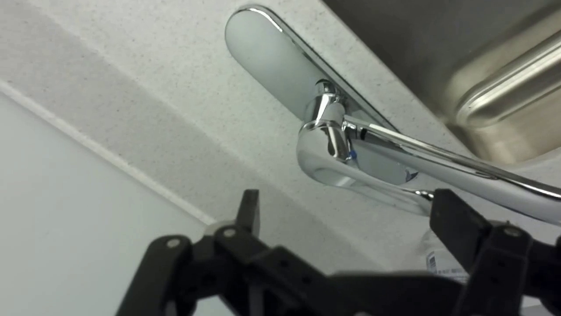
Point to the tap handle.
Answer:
[392,194]

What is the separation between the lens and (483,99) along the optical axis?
42.0cm

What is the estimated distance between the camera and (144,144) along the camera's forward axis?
334 millimetres

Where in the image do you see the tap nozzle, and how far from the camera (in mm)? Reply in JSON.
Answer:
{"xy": [460, 172], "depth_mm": 225}

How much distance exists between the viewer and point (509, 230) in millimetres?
115

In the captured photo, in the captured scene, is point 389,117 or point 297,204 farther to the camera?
point 297,204

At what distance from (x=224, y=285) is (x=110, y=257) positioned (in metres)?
0.204

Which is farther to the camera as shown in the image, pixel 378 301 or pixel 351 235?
pixel 351 235

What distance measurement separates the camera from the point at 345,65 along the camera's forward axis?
305 mm

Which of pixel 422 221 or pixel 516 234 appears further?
pixel 422 221

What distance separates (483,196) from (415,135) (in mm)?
127

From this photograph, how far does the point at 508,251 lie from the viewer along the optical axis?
0.098m

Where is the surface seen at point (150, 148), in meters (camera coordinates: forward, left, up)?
(0.336, 0.137, 0.010)

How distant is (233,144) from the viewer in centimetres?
40.2

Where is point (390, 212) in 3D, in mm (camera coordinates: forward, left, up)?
(416, -141, -69)

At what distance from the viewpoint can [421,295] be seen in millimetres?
87

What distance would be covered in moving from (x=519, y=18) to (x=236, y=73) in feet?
1.121

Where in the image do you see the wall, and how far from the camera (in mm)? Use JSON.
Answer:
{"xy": [65, 197], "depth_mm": 276}

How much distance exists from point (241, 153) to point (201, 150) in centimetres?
5.2

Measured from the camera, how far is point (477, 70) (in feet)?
1.386
